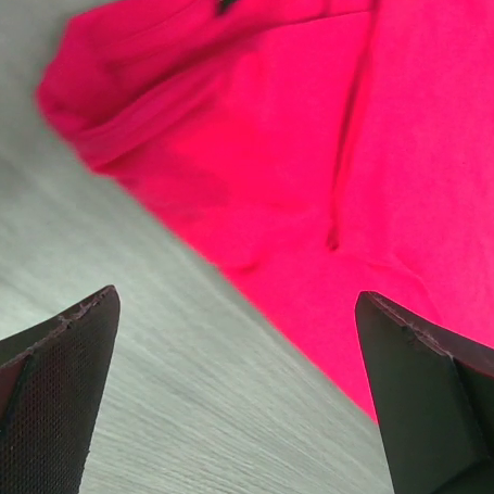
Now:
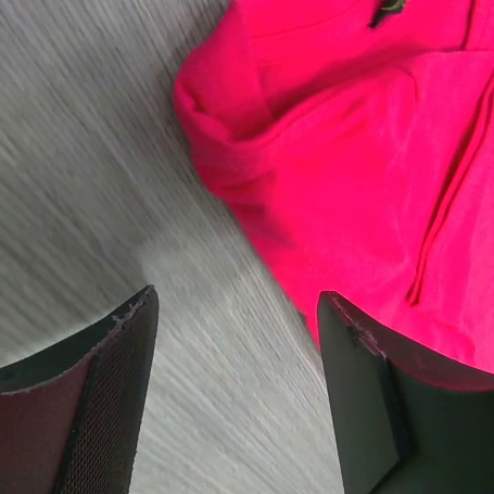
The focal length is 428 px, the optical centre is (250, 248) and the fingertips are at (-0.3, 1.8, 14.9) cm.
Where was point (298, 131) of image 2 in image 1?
[149, 113]
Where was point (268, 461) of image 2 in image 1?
[222, 401]
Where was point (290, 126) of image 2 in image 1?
[139, 109]
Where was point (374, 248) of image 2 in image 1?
[263, 203]
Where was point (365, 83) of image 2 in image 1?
[212, 63]
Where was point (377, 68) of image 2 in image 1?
[228, 50]
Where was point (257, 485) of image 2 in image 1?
[216, 422]
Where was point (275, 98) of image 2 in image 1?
[132, 88]
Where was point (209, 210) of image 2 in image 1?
[99, 185]
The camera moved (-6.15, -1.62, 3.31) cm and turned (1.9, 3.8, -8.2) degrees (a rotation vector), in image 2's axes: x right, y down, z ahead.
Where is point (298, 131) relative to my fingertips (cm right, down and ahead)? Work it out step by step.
Same point in image 1: (149, 113)
Lens distortion: small
Corrected for the turn = (149, 113) rotated by (-1.9, -3.8, 8.2) degrees = (139, 111)
Parallax in x = 139 − 298 = -159 px
Pixels from centre = 139 − 250 = -111 px
Depth = (focal length × move right − pixels from centre × move ahead) / parallax = (428 × (-6.15) − (-111) × 3.31) / (-159) = (-2632.2 − (-367.41)) / (-159) = -2264.79 / (-159) = 14.2 cm
Right of the camera = (x − centre x) × depth / focal length = (298 − 250) × 14.2 / 428 = 1.6 cm
Down from the camera = (y − centre y) × depth / focal length = (131 − 248) × 14.2 / 428 = -3.9 cm
Offset = (right, down, depth) − fingertips = (1.6, -3.9, 14.2) − (-0.3, 1.8, 14.9) = (1.9, -5.7, -0.7) cm
Would closing now pinch that exact spot? no
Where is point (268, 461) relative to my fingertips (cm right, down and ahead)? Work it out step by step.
Same point in image 1: (222, 401)
Lens distortion: small
Corrected for the turn = (222, 401) rotated by (-1.9, -3.8, 8.2) degrees = (170, 411)
Parallax in x = 170 − 268 = -98 px
Pixels from centre = 170 − 250 = -80 px
Depth = (focal length × move right − pixels from centre × move ahead) / parallax = (428 × (-6.15) − (-80) × 3.31) / (-98) = (-2632.2 − (-264.8)) / (-98) = -2367.4 / (-98) = 24.2 cm
Right of the camera = (x − centre x) × depth / focal length = (268 − 250) × 24.2 / 428 = 1.0 cm
Down from the camera = (y − centre y) × depth / focal length = (461 − 248) × 24.2 / 428 = 12.0 cm
Offset = (right, down, depth) − fingertips = (1.0, 12.0, 24.2) − (-0.3, 1.8, 14.9) = (1.3, 10.2, 9.3) cm
Would closing now pinch that exact spot? no
